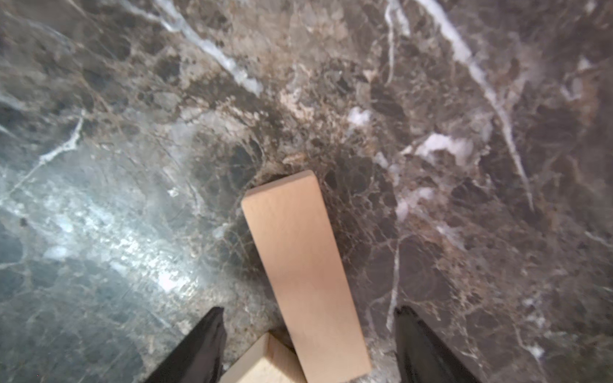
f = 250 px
Give me the range from the camera to the spot at 187,15. Reply in plain English. That's 3.4 inches.
Estimate depth: the spot at 436,87. Reply in plain English. About 4.0 inches from the camera.
What depth would a depth sensor at the camera report for the spot at 397,249? Reply in plain English. 4.6 inches or so.
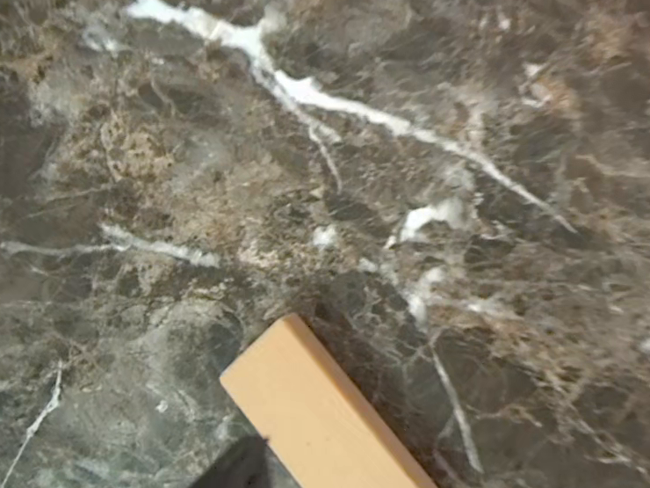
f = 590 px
Give me the range from the camera to the spot at 300,349. Reply in plain English. That's 9.1 inches.
Estimate depth: the spot at 59,5. Reply in plain English. About 10.8 inches from the camera.
What depth would a depth sensor at the camera report for the spot at 183,258? Reply in plain English. 10.3 inches or so.
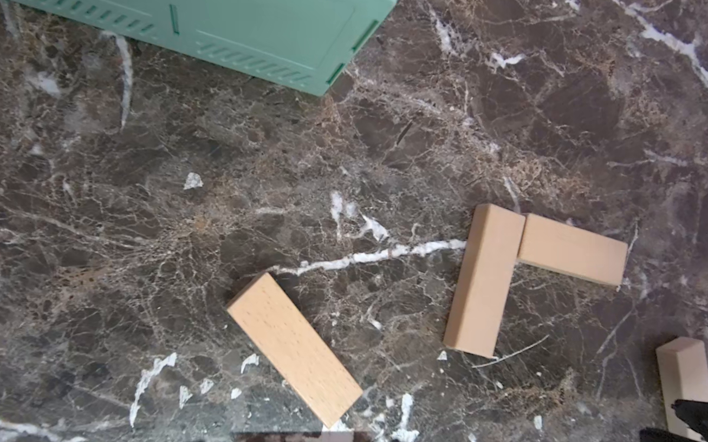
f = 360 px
Give me the range from the camera to the spot at 276,84. Reply in plain English. That's 8.4 inches.
Estimate depth: the spot at 167,203. Reply in plain English. About 7.3 inches from the camera.
What depth would a depth sensor at the camera report for the spot at 397,380? Reply in plain English. 9.3 inches or so.
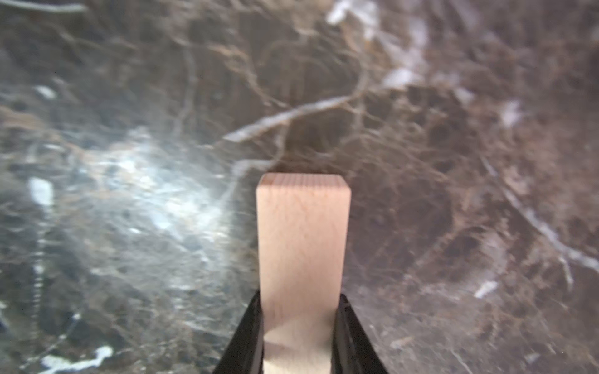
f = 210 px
Give me the range from the camera to the spot at 240,194. Reply in plain English. That's 3.1 inches.
Estimate depth: the spot at 473,31. Reply in plain English. About 2.6 inches from the camera.
What depth would a depth sensor at the camera report for the spot at 258,275? Reply in plain English. 3.6 inches or so.
